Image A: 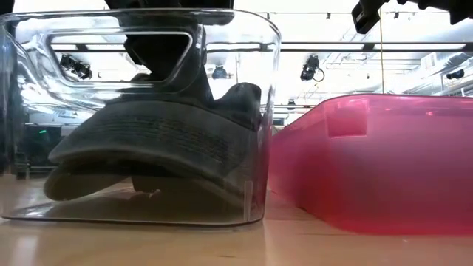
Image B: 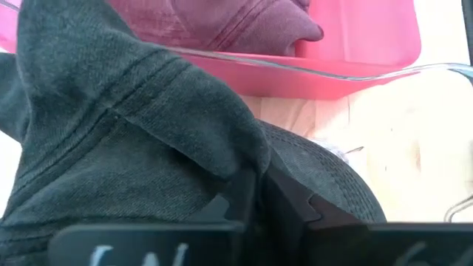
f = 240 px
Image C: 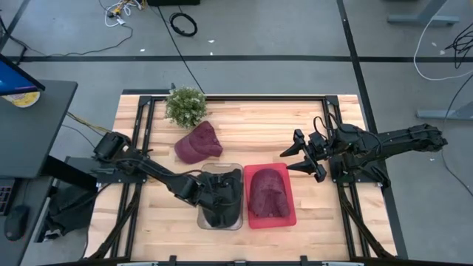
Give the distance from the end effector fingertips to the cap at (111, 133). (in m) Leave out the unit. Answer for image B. 0.067
